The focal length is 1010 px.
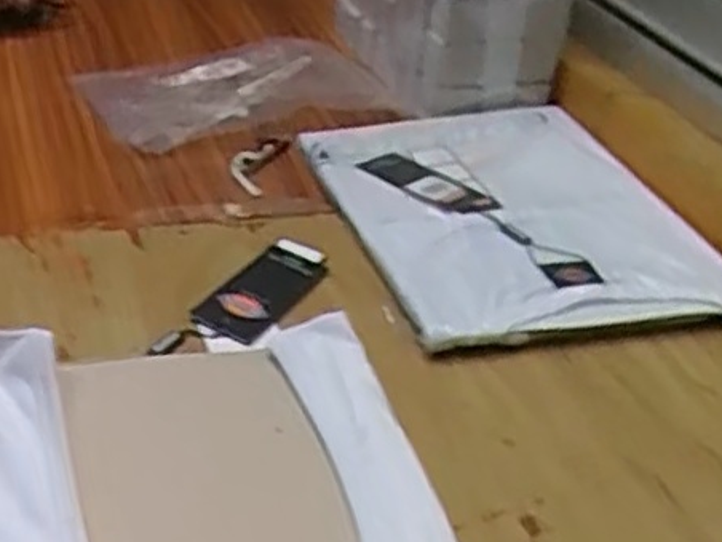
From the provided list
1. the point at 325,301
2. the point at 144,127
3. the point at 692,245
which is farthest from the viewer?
the point at 144,127

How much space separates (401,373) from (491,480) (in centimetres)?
9.8

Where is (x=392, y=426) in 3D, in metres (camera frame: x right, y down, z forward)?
(0.017, 0.088, 0.575)

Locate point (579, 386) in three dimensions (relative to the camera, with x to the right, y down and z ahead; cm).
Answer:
(13.8, 7.3, 65.3)

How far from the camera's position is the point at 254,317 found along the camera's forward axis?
683 mm

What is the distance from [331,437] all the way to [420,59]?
0.538 m

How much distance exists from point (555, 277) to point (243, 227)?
0.233 m

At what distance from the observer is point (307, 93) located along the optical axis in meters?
1.000

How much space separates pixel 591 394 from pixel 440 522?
171 millimetres

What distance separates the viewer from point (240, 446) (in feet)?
1.897

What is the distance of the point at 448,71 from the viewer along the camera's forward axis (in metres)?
0.948

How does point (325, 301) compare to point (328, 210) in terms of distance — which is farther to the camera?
point (328, 210)

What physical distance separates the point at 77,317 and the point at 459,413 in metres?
0.251

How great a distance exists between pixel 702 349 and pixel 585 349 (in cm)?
8.2

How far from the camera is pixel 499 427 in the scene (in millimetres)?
610

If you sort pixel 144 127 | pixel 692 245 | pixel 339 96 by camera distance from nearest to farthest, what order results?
pixel 692 245
pixel 144 127
pixel 339 96

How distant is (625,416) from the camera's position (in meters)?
0.631

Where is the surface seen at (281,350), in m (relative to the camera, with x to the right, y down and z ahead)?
(-0.050, 0.051, 0.639)

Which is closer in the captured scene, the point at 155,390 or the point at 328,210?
the point at 155,390

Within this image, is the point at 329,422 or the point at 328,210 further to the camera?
the point at 328,210

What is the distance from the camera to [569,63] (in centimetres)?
96.7

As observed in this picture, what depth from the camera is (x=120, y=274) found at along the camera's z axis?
72.2 cm

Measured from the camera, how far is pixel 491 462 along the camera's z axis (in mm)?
588
